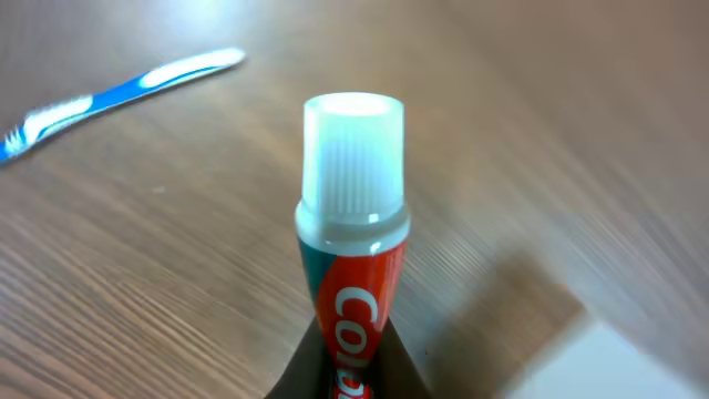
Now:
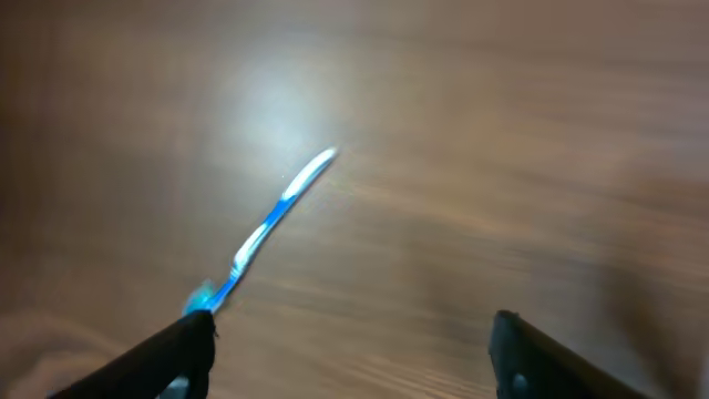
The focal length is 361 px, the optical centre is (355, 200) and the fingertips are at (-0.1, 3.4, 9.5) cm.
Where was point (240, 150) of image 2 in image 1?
out of view
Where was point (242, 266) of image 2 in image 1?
[32, 142]
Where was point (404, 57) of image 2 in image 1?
out of view
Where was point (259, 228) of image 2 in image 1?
[84, 101]
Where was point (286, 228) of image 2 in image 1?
[123, 117]
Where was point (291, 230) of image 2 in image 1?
[127, 121]
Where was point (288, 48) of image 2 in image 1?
out of view
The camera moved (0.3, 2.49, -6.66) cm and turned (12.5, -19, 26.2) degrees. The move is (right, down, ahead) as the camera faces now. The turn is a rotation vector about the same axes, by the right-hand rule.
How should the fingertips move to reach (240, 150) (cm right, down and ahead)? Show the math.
In image 1: out of view, so can't triangulate
Estimated depth ≈ 30.9 cm
Right of the camera = (x - centre x) * depth / focal length = (240 - 355) * 30.9 / 361 = -9.8 cm
Down from the camera = (y - centre y) * depth / focal length = (150 - 200) * 30.9 / 361 = -4.3 cm
Offset = (right, down, depth) - fingertips = (-9.8, -4.3, 30.9) - (-0.1, 3.4, 9.5) = (-9.7, -7.7, 21.4) cm
Between the fingers? no
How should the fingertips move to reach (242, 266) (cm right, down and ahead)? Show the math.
In image 1: (32, 142)
Lens distortion: small
Corrected for the turn = (32, 142) rotated by (-12.5, 19, -26.2) degrees = (217, 322)
Disparity in y = 322 - 266 = 56 px
Pixels from centre = 322 - 200 = 122 px
Depth = (focal length * move down - pixels from centre * move ahead) / disparity = (361 * 2.49 - 122 * (-6.66)) / 56 = (898.89 - (-812.52)) / 56 = 1711.41 / 56 = 30.6 cm
Right of the camera = (x - centre x) * depth / focal length = (242 - 355) * 30.6 / 361 = -9.6 cm
Down from the camera = (y - centre y) * depth / focal length = (266 - 200) * 30.6 / 361 = 5.6 cm
Offset = (right, down, depth) - fingertips = (-9.6, 5.6, 30.6) - (-0.1, 3.4, 9.5) = (-9.5, 2.2, 21.1) cm
Between the fingers? no
